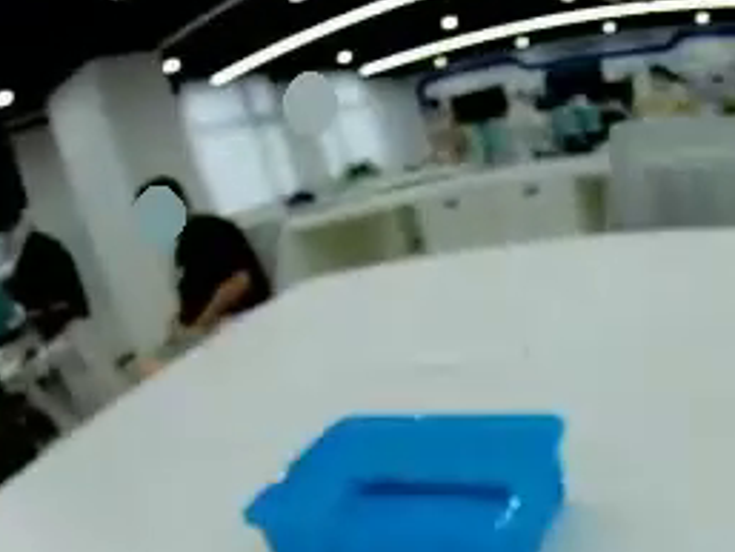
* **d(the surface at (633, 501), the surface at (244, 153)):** 18.2 feet
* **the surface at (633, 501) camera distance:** 1.1 feet
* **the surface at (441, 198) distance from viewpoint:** 9.5 feet
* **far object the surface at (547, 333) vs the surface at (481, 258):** The surface at (481, 258)
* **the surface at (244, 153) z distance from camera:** 18.3 feet
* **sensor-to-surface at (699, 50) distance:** 14.7 feet
